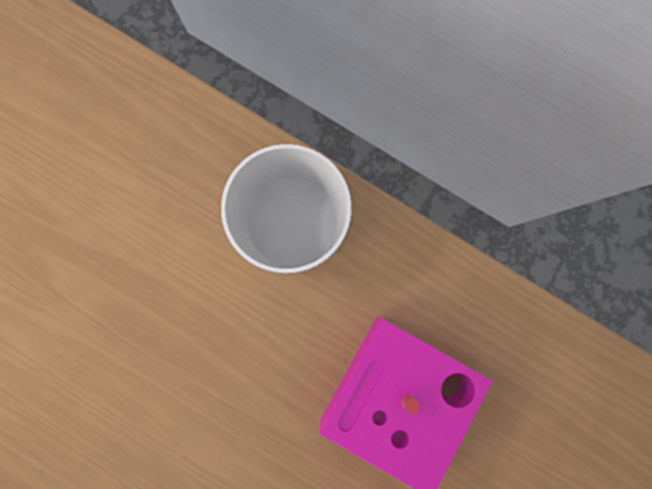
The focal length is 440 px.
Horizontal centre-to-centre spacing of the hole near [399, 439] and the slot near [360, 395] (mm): 50
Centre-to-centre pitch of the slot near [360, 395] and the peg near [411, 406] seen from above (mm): 42
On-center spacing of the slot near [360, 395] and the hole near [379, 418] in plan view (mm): 25
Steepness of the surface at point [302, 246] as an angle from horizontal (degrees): 0
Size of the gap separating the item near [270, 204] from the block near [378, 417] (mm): 73
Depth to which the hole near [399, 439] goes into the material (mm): 15
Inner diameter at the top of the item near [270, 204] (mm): 100
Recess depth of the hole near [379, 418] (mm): 12
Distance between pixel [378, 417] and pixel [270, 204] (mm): 225
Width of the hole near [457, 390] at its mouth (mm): 30
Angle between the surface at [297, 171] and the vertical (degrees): 6
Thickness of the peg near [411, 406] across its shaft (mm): 12
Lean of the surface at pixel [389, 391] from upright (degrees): 90
